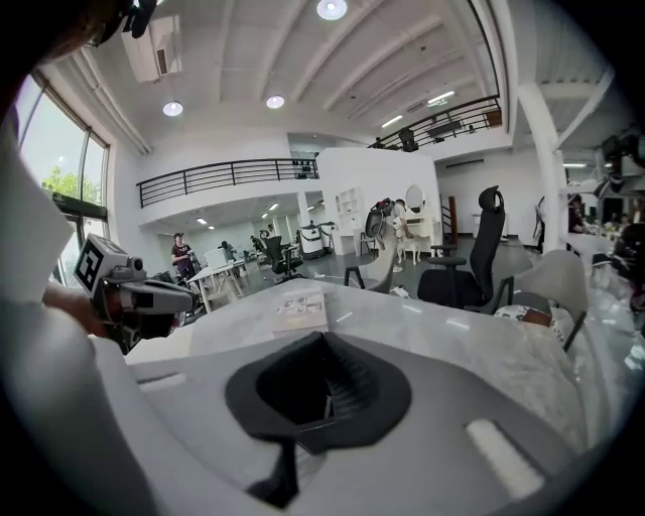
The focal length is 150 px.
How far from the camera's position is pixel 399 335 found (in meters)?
0.359

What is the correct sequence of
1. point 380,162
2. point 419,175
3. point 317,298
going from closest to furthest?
1. point 317,298
2. point 419,175
3. point 380,162

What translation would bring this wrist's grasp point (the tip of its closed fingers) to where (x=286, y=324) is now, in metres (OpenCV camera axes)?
(-0.104, 0.151, 0.329)

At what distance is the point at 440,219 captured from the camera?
8.589ft

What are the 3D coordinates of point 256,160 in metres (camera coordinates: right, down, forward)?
(-2.287, -3.328, 4.457)

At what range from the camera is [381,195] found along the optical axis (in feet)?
11.707

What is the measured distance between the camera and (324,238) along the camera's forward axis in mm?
5409

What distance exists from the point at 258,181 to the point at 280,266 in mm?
3465

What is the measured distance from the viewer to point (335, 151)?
440.6 cm

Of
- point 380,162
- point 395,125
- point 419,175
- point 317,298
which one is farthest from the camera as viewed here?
point 395,125

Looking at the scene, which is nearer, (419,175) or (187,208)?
(419,175)

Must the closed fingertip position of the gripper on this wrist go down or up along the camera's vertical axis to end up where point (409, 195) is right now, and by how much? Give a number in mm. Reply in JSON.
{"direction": "up", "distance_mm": 1461}

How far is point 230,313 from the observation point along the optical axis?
623mm

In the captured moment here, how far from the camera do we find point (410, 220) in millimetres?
3038

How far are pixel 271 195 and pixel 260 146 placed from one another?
1952mm

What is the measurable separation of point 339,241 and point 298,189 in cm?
246.6

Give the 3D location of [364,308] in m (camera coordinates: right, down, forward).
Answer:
(0.149, 0.186, 0.520)

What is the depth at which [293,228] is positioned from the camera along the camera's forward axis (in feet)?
25.873

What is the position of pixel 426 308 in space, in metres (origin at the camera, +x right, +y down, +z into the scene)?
(0.345, 0.172, 0.433)

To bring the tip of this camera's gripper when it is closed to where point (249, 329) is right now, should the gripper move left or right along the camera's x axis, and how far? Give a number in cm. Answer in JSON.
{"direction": "left", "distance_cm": 26.5}

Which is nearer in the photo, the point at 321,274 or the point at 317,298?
the point at 317,298

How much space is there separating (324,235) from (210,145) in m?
5.129

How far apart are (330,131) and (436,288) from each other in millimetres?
7357

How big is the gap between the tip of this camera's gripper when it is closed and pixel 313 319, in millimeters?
360

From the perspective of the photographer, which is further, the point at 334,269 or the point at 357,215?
the point at 357,215

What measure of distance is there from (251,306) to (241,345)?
280 millimetres

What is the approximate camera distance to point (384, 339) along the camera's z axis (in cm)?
36.0
